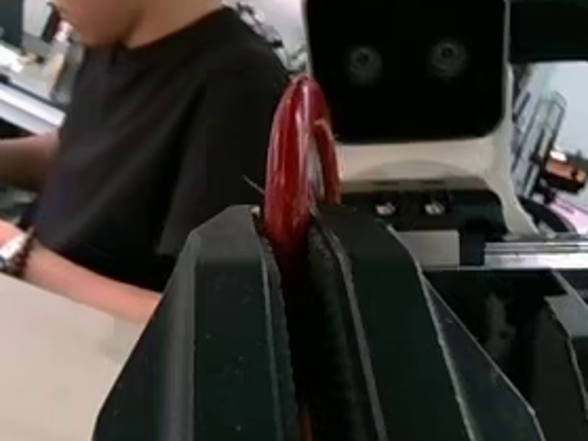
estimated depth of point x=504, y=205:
7.6 inches
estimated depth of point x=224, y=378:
2.6 inches
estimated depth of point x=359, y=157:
7.5 inches
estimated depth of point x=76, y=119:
35.4 inches
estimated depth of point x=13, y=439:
17.6 inches
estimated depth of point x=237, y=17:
34.4 inches
